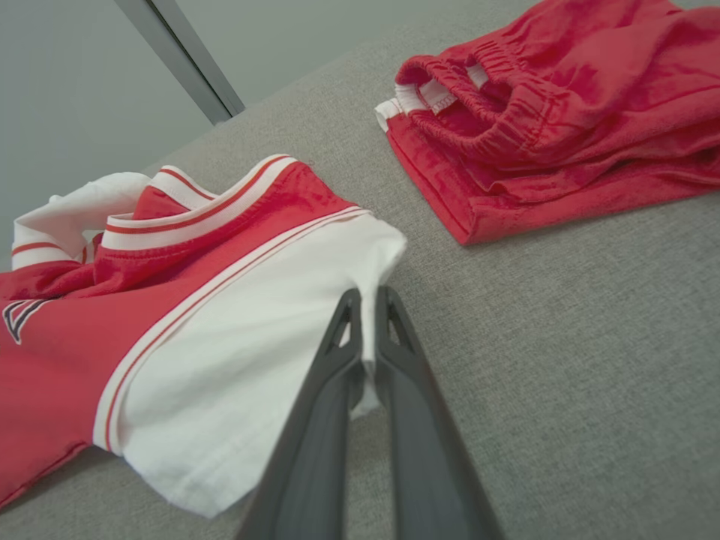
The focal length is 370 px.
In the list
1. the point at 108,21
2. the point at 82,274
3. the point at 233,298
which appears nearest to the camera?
the point at 233,298

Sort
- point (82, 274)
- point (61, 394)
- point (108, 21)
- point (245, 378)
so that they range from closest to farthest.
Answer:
1. point (245, 378)
2. point (61, 394)
3. point (82, 274)
4. point (108, 21)

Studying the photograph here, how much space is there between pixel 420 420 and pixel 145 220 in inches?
8.13

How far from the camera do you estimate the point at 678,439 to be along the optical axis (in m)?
0.118

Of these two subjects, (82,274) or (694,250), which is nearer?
(694,250)

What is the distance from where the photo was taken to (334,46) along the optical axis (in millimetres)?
655

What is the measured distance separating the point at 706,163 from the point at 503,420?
13.3cm

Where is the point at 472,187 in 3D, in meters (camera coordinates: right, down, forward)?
(0.057, -0.042, 0.190)

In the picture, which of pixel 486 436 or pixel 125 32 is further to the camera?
pixel 125 32

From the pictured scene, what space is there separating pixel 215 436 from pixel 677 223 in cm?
19.8

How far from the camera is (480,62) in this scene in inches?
7.72

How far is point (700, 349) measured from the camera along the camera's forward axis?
0.416ft

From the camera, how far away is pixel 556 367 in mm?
139

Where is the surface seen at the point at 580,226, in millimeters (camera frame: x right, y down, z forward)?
(97, -19, 162)

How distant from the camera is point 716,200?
5.85 inches

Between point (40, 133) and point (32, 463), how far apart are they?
69.3cm

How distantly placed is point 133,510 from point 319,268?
0.143 metres

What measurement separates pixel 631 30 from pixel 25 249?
1.142 feet

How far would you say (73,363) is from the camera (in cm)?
17.8

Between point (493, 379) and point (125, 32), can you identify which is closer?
point (493, 379)

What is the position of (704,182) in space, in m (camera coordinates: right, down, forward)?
(0.141, -0.036, 0.148)

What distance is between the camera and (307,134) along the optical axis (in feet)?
0.927

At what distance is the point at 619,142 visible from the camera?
0.145 metres
